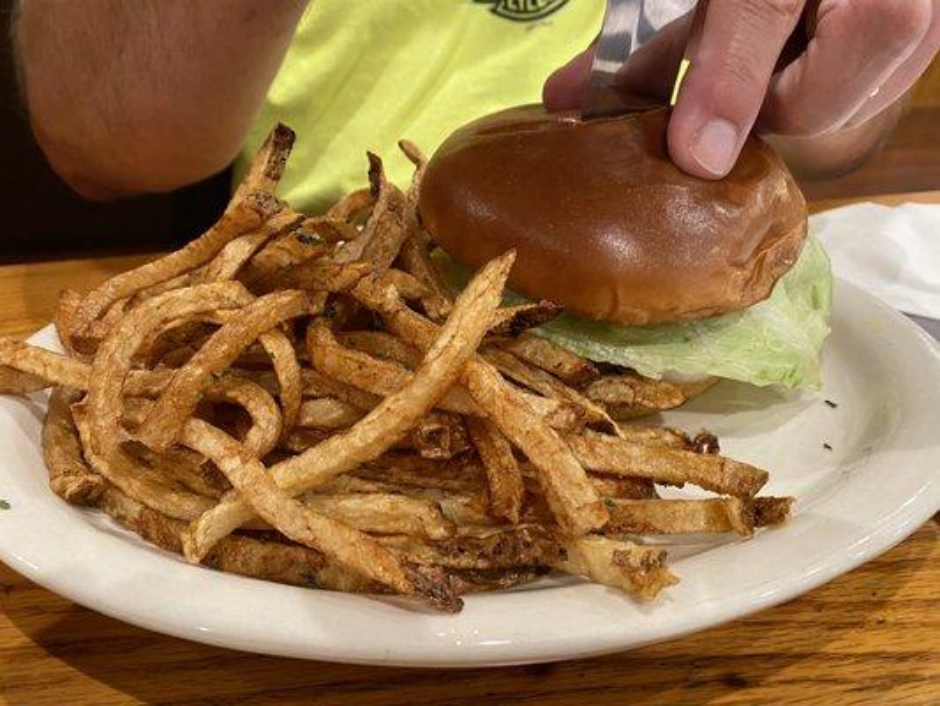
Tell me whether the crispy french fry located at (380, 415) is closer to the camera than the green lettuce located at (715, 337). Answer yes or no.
Yes.
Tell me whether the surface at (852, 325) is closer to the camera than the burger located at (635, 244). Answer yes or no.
No.
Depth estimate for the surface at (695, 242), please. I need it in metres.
Its depth is about 0.439 metres.
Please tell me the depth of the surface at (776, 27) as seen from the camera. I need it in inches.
16.8 inches.
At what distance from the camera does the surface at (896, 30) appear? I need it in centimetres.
I'd say 44.5 centimetres.
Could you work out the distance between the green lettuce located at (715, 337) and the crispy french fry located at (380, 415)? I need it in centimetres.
The distance is about 13.5 centimetres.
